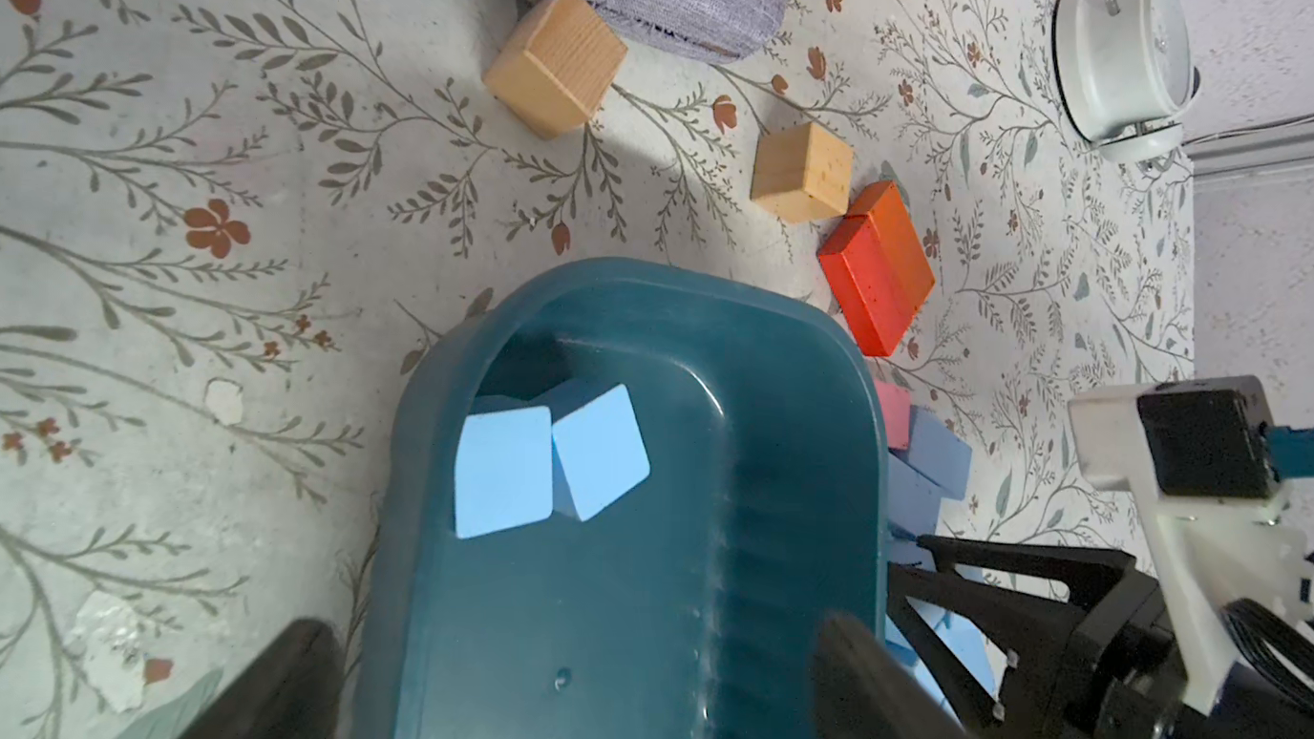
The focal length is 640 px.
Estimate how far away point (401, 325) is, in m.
0.19
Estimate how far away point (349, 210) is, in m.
0.19
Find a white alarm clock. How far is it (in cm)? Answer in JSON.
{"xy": [1120, 24], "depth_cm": 46.7}
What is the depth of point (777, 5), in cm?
24.2
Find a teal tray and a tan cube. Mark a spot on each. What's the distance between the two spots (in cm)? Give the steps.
Teal tray: at (585, 692), depth ≈ 21.3 cm
Tan cube: at (553, 72), depth ≈ 19.4 cm
Offset across the image ≈ 18.8 cm
Depth offset = 21.3 - 19.4 = 1.9 cm
Total distance = √(offset across the image² + depth offset²) = √(18.8² + 1.9²) = 18.9 cm
